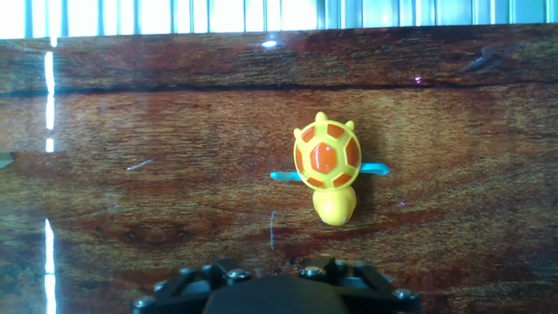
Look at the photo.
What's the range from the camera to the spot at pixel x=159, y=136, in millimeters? 425
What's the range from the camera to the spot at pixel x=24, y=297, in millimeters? 429
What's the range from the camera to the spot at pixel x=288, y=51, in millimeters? 422
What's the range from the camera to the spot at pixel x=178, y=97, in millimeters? 425
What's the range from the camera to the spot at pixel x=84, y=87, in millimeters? 427
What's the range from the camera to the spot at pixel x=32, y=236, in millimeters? 428
